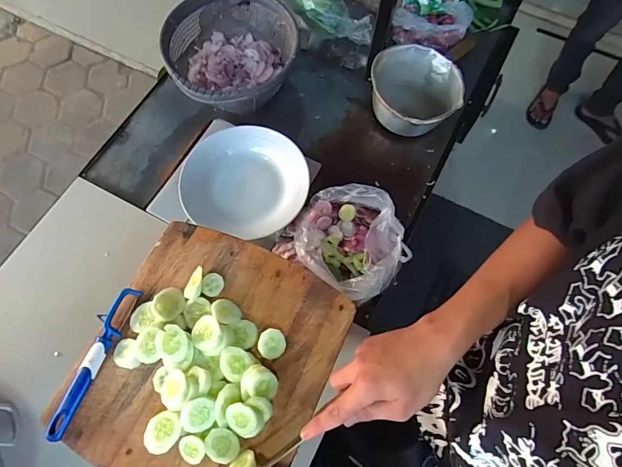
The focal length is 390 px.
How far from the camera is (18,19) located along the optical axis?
2.191 metres

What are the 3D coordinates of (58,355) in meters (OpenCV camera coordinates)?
(-0.395, 0.191, 0.617)

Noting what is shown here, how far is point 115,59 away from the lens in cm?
199.4

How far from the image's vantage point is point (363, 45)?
77.2 centimetres

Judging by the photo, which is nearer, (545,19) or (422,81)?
(422,81)

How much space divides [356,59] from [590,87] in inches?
59.73

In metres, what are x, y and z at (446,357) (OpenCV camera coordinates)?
(0.132, 0.121, 0.385)

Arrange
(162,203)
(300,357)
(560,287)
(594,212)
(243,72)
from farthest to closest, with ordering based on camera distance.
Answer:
(243,72) > (162,203) > (300,357) > (594,212) > (560,287)

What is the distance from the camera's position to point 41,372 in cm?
60.3

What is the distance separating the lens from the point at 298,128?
0.770m

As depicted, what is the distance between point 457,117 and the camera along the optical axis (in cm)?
75.0

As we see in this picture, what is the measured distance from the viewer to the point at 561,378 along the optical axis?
305 millimetres

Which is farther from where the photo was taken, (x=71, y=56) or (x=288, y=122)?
(x=71, y=56)

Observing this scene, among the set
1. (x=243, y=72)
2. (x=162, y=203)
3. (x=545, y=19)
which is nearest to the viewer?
(x=162, y=203)

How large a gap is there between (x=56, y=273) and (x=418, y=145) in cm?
68.4

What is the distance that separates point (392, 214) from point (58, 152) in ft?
5.958

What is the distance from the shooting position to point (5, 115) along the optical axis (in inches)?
74.95

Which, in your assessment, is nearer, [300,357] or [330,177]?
[300,357]

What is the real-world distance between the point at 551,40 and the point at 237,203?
1.939 meters

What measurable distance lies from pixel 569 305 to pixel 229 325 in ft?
1.159

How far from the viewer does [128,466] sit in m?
0.433

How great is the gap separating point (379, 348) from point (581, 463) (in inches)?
7.18

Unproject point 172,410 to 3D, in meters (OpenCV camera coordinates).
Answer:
(-0.154, 0.197, 0.440)
